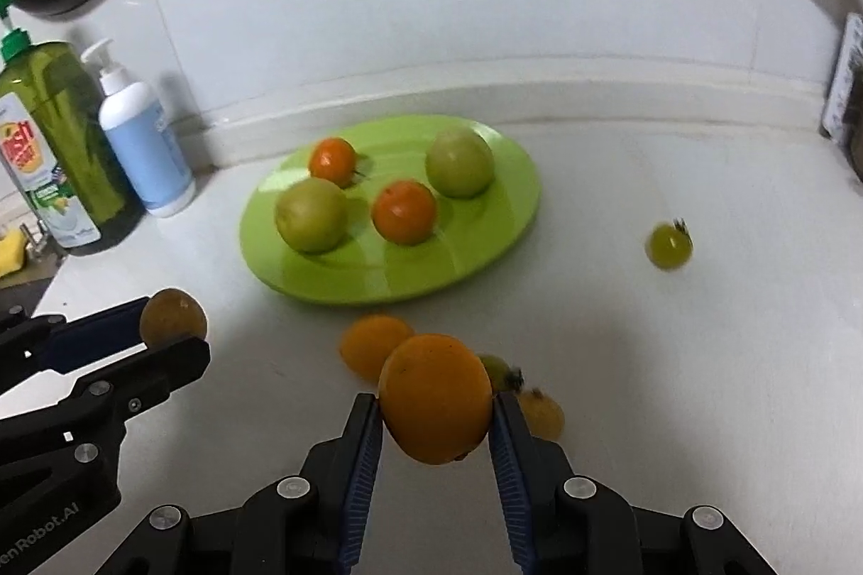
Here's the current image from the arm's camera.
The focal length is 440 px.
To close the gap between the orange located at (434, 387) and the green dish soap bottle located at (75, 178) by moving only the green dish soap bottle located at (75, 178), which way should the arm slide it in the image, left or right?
Right
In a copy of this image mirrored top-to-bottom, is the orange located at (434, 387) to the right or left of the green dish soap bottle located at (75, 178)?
Right
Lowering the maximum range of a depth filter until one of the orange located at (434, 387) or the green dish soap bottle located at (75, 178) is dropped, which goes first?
The green dish soap bottle
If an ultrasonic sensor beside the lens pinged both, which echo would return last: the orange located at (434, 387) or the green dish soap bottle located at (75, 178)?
The green dish soap bottle
